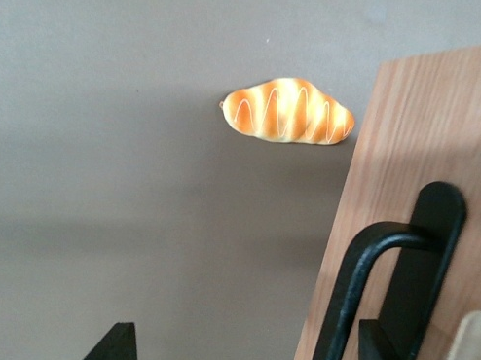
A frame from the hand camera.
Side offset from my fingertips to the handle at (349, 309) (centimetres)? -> Right by 4.2 cm
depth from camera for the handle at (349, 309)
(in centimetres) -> 14.9 cm
